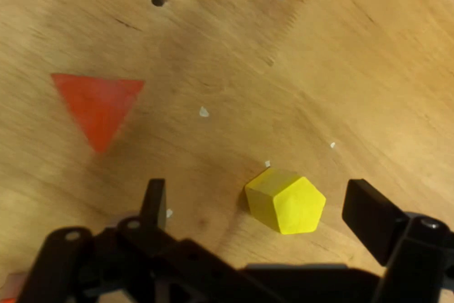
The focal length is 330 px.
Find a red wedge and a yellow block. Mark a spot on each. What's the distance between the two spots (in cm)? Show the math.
Red wedge: at (100, 107), depth ~ 20.9 cm
Yellow block: at (290, 204), depth ~ 21.5 cm
Gap across the image ~ 13.6 cm
Depth gap = 21.5 - 20.9 = 0.6 cm
Straight-line distance = sqrt(gap across the image**2 + depth gap**2) = sqrt(13.6**2 + 0.6**2) = 13.6 cm
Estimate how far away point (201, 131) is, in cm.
23.1
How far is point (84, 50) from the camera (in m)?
0.205
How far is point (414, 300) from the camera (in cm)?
7.4
